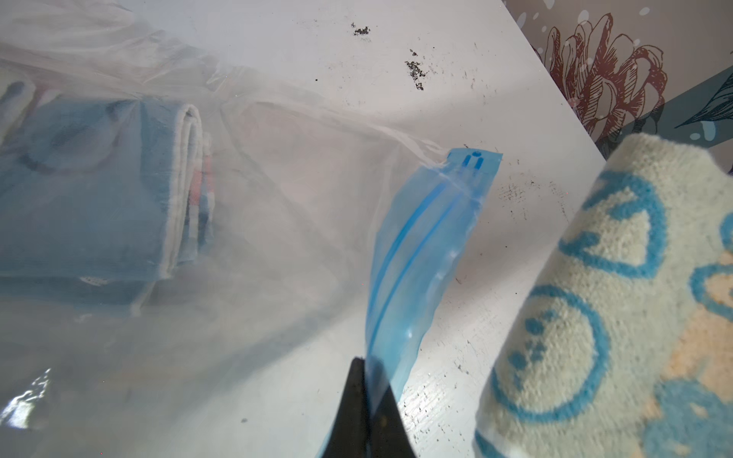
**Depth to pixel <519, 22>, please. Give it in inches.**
Pixel <519, 22> sits about 21.5 inches away.

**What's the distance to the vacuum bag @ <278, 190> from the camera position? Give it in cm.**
Close to 25.7 centimetres.

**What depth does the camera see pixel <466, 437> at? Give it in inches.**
I'd say 9.4 inches.

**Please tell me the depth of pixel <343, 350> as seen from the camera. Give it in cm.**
It's roughly 23.2 centimetres from the lens.

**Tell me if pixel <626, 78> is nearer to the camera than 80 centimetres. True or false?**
True

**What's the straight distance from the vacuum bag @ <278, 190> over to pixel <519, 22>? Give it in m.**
That's roughly 0.627 metres.

